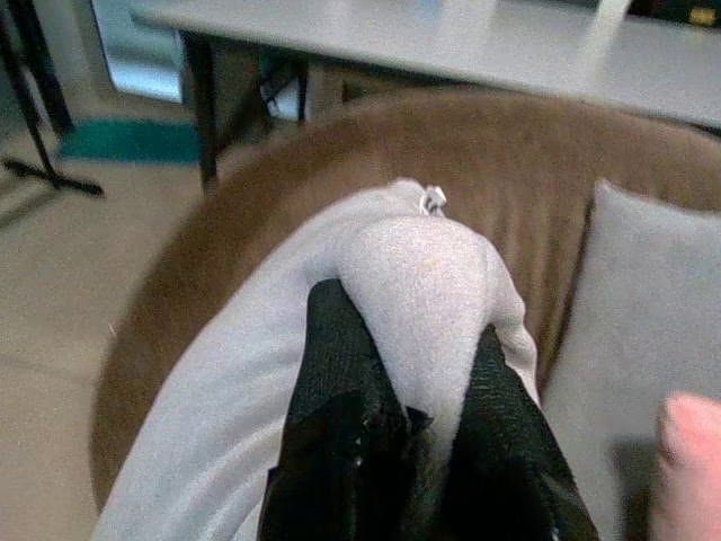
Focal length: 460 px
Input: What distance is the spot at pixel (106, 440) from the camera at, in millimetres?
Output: 331 mm
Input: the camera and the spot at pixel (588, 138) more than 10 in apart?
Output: yes
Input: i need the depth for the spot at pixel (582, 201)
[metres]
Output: 0.474 m
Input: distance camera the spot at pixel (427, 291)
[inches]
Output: 2.5 in
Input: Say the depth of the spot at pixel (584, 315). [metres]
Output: 0.435 m
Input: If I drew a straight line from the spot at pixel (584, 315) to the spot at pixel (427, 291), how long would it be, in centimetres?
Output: 42.5 cm
